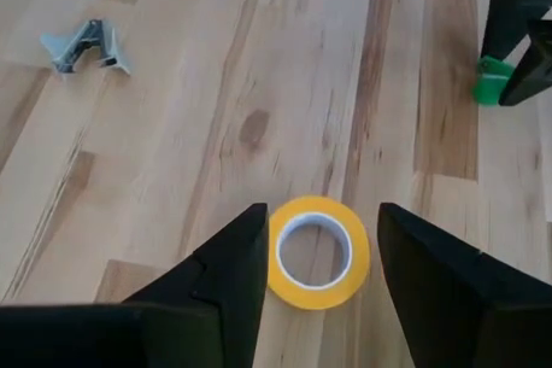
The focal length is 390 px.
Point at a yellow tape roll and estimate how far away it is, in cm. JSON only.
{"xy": [310, 210], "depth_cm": 22.4}
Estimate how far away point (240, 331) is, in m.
0.072
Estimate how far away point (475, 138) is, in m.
0.273
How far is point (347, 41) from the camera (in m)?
0.302
